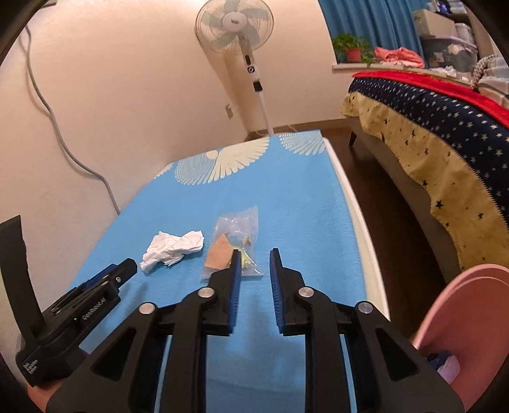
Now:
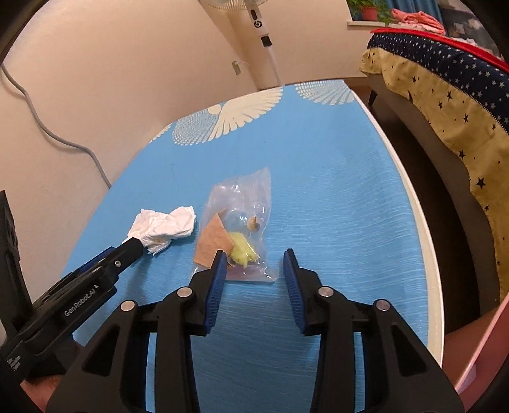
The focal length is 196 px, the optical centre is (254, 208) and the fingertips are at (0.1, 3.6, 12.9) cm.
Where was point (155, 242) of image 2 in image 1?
[170, 256]
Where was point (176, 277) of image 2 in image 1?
[188, 284]
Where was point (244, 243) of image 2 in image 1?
[243, 252]
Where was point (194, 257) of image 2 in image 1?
[206, 265]
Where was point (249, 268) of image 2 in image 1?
[243, 269]
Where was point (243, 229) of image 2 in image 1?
[240, 245]
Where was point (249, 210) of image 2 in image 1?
[244, 232]
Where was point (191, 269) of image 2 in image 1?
[200, 275]
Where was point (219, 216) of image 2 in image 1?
[225, 235]
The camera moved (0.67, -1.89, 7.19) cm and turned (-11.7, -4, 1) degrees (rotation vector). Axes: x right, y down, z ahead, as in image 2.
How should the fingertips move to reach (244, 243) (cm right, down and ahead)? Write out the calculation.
Match in image 1: (243, 252)
Lens distortion: small
Corrected for the turn = (243, 252) rotated by (11.7, 4, -1) degrees = (257, 211)
Shift in y = 211 - 243 = -32 px
Pixels from centre = 211 - 208 = 3 px
Depth = (focal length * move down - pixels from centre * move ahead) / shift = (196 * (-1.89) - 3 * 7.19) / (-32) = (-370.44 - 21.57) / (-32) = -392.01 / (-32) = 12.3 cm
Right of the camera = (x - centre x) * depth / focal length = (244 - 254) * 12.3 / 196 = -0.6 cm
Down from the camera = (y - centre y) * depth / focal length = (243 - 208) * 12.3 / 196 = 2.2 cm
Offset = (right, down, depth) - fingertips = (-0.6, 2.2, 12.3) - (0.1, 3.6, 12.9) = (-0.7, -1.4, -0.6) cm
Between the fingers? maybe
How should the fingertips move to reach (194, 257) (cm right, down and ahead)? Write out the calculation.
Match in image 1: (206, 265)
Lens distortion: small
Corrected for the turn = (206, 265) rotated by (11.7, 4, -1) degrees = (222, 224)
Shift in y = 224 - 257 = -33 px
Pixels from centre = 224 - 208 = 16 px
Depth = (focal length * move down - pixels from centre * move ahead) / shift = (196 * (-1.89) - 16 * 7.19) / (-33) = (-370.44 - 115.04) / (-33) = -485.48 / (-33) = 14.7 cm
Right of the camera ≈ -4.7 cm
Down from the camera ≈ 3.9 cm
Offset = (right, down, depth) - fingertips = (-4.7, 3.9, 14.7) - (0.1, 3.6, 12.9) = (-4.8, 0.3, 1.8) cm
Between the fingers? no
